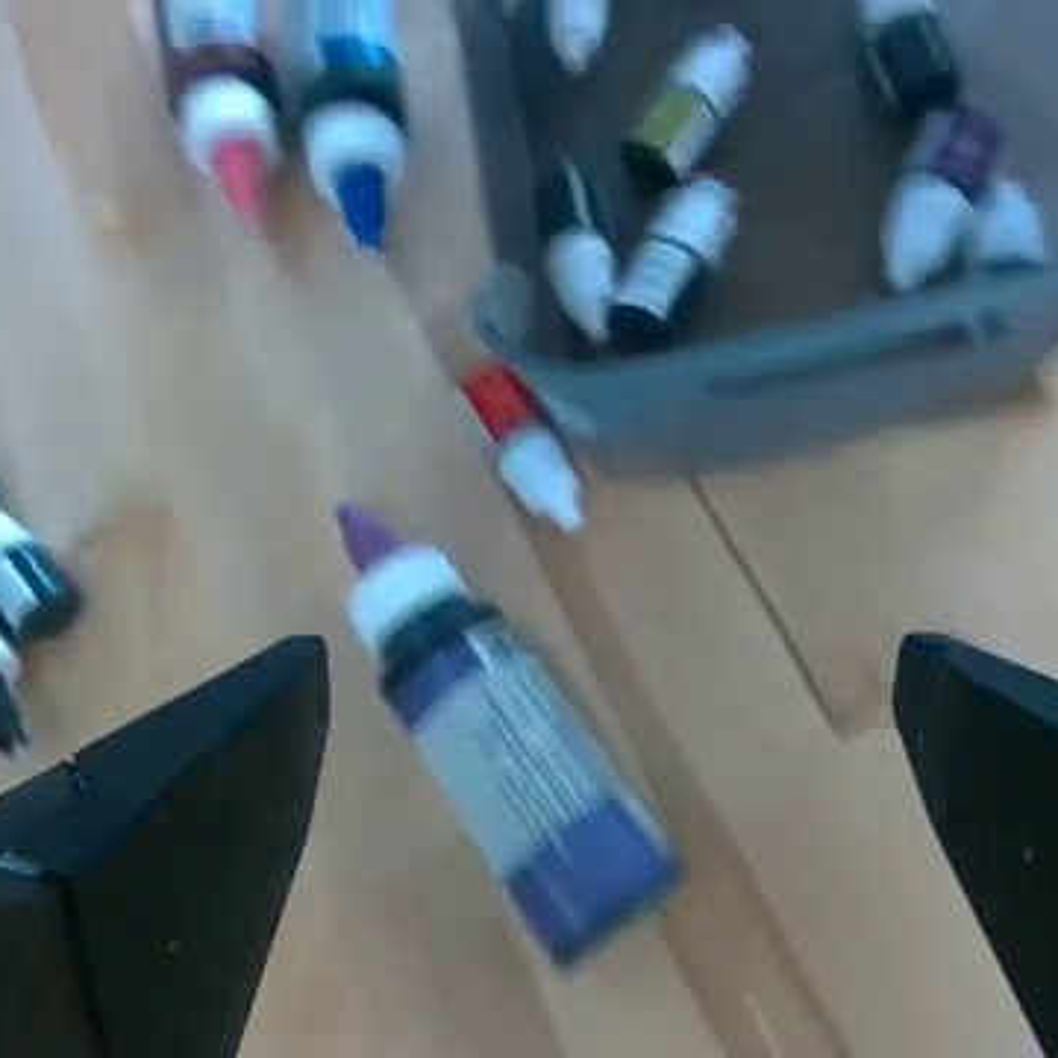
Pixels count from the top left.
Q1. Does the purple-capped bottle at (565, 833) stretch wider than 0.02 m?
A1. yes

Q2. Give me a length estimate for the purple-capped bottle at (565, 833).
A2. approx. 0.118 m

